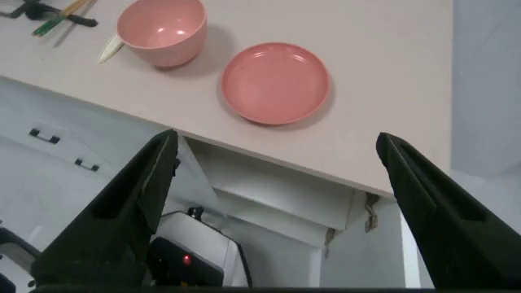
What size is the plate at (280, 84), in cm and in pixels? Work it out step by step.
Actual span ≈ 17.3 cm
Edge pixels: (221, 84), (330, 84)
Span in the image = 330 - 221 = 109 px
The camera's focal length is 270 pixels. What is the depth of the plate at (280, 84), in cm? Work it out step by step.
Distance from the camera = focal length × actual span / span in the image = 270 × 17.3 / 109 = 42.9 cm
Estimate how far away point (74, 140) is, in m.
0.798
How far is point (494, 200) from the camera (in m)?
1.100
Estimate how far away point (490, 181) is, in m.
1.131
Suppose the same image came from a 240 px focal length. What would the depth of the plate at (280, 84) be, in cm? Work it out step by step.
Distance from the camera = focal length × actual span / span in the image = 240 × 17.3 / 109 = 38.1 cm
